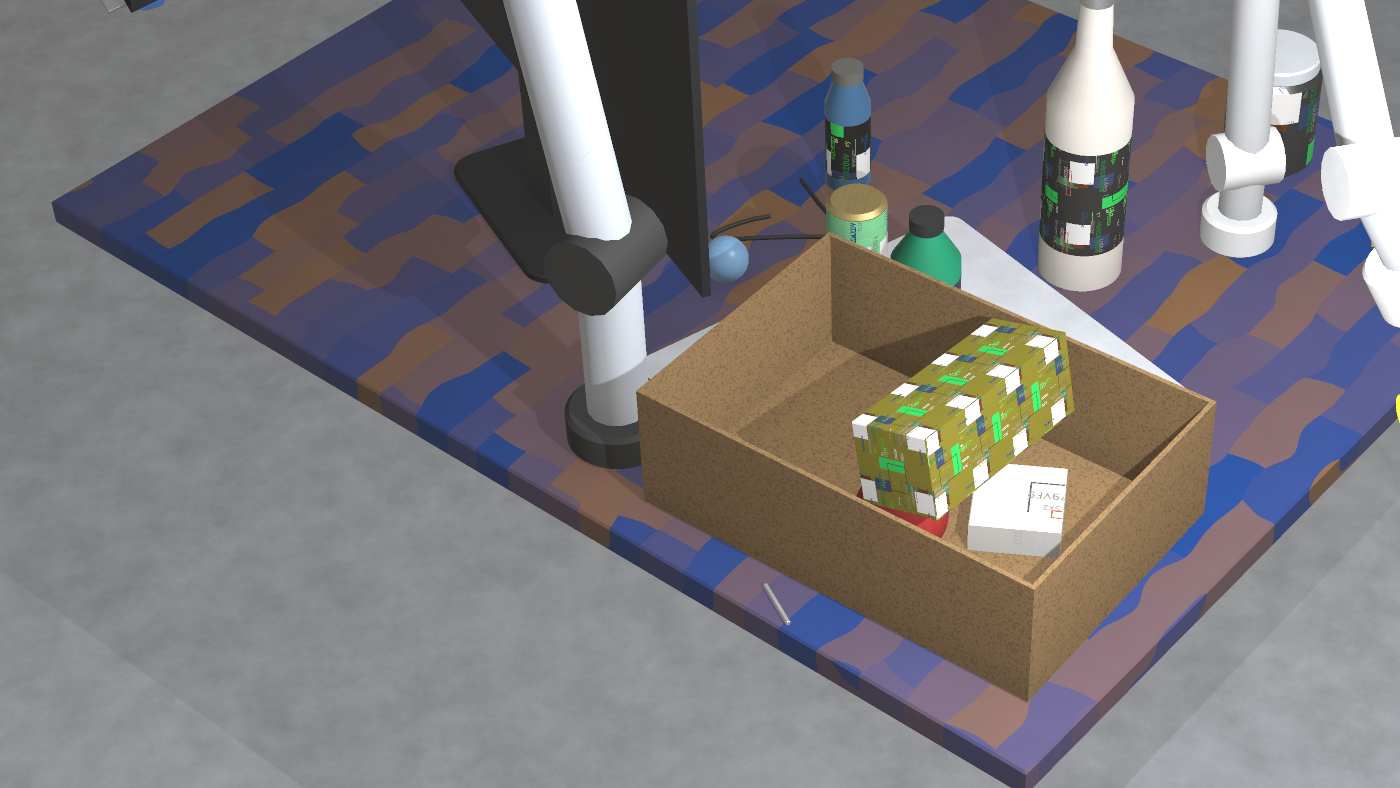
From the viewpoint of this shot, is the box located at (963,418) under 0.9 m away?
No.

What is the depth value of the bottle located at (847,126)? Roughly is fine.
2.4 m.

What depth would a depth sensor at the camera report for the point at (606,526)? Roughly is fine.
2.2 m.

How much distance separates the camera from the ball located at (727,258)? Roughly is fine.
2.4 m.

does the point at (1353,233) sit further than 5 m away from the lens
No.

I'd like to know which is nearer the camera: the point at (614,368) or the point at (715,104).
The point at (614,368).

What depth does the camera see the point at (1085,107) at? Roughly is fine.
2.2 m.

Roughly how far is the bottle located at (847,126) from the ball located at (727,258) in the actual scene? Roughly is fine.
0.2 m.

